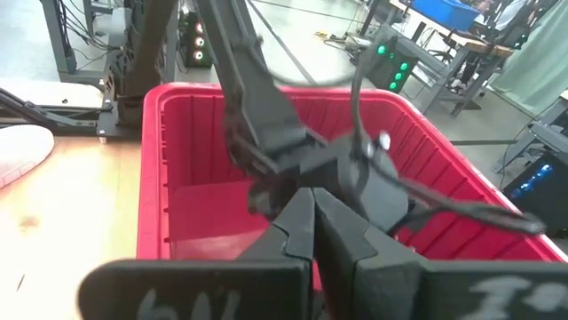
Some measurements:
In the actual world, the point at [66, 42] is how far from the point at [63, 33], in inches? They're about 2.0in apart.
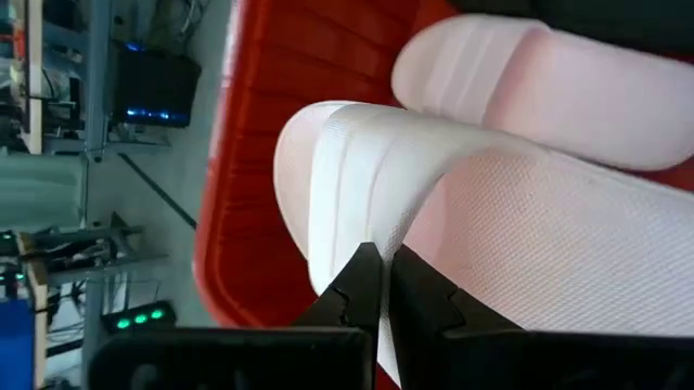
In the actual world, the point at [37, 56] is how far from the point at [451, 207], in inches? They're about 113.0in apart.
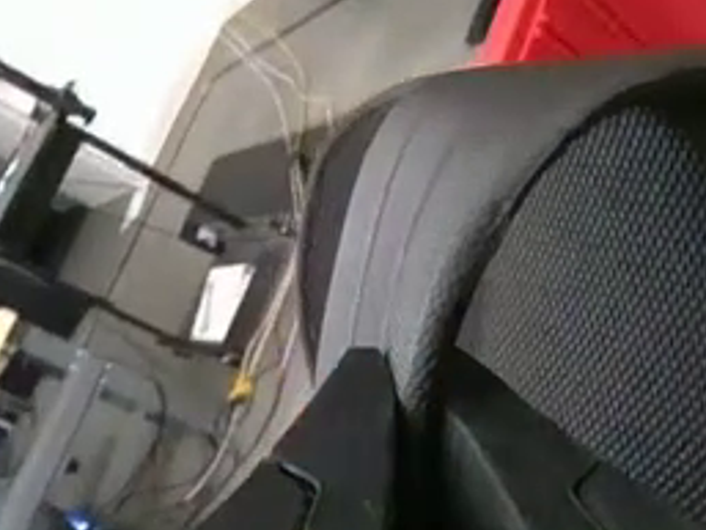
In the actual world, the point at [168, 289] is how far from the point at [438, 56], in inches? They're about 60.4in apart.
